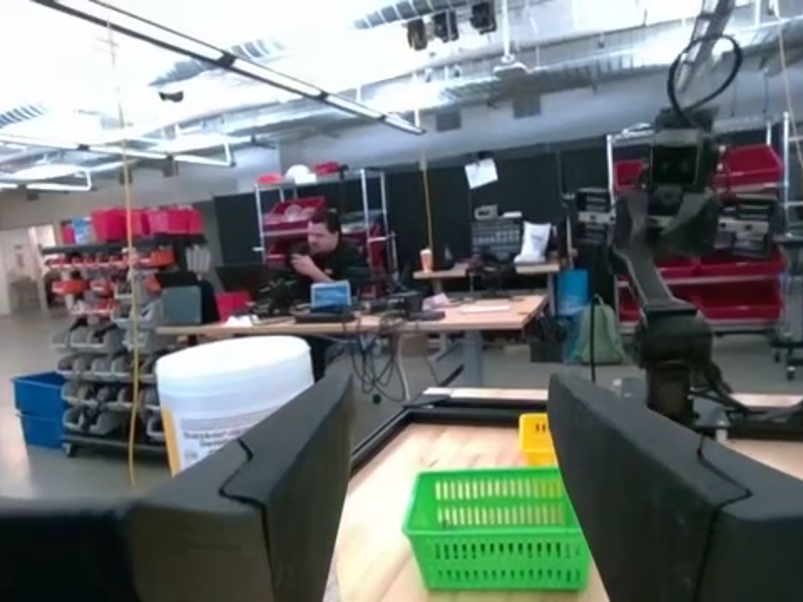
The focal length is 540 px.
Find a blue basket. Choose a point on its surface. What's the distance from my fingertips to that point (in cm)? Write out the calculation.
Where the fingertips would meet: pixel (456, 401), depth: about 11.0 cm
Blue basket: pixel (39, 400), depth: about 333.5 cm
Ahead = object depth - fingertip depth = 333.5 - 11.0 = 322.5 cm
Right of the fingertips: about -228.8 cm
Down from the fingertips: about 56.6 cm
Distance = sqrt(ahead^2 + right^2 + down^2) = sqrt(322.5^2 + (-228.8)^2 + 56.6^2) = 399.4 cm
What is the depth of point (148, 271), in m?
2.768
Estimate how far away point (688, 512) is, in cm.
6.2
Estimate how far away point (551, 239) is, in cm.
462.2
